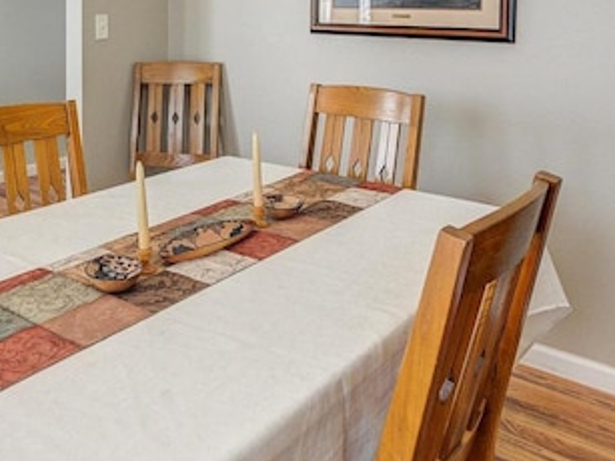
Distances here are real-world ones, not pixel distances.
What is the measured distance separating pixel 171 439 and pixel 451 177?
228cm

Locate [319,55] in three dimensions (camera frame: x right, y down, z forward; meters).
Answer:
(0.04, -0.70, 3.34)

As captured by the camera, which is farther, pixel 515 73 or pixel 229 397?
pixel 515 73

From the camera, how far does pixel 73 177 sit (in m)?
2.33

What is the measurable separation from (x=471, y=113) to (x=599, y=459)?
1.24 meters

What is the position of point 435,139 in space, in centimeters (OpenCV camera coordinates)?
(46, -33, 313)

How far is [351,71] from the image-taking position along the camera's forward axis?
3.27m

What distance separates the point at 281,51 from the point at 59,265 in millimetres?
2063

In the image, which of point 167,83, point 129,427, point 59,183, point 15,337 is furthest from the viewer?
point 167,83

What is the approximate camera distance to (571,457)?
249 centimetres

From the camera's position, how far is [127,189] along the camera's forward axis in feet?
7.07

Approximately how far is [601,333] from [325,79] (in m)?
1.40

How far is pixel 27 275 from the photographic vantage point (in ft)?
5.02

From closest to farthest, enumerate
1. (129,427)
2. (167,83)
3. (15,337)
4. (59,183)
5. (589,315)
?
1. (129,427)
2. (15,337)
3. (59,183)
4. (589,315)
5. (167,83)

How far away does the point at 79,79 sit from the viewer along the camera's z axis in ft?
11.1

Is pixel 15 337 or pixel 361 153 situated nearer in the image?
pixel 15 337

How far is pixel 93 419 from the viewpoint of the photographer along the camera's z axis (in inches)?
40.7

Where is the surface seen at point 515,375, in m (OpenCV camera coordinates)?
(0.73, 0.52, 2.99)

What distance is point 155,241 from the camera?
5.86 feet

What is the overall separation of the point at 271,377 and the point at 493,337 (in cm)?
35

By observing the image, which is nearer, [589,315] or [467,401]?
[467,401]

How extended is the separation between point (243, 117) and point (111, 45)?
0.66 metres

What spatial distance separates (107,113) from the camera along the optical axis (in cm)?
355
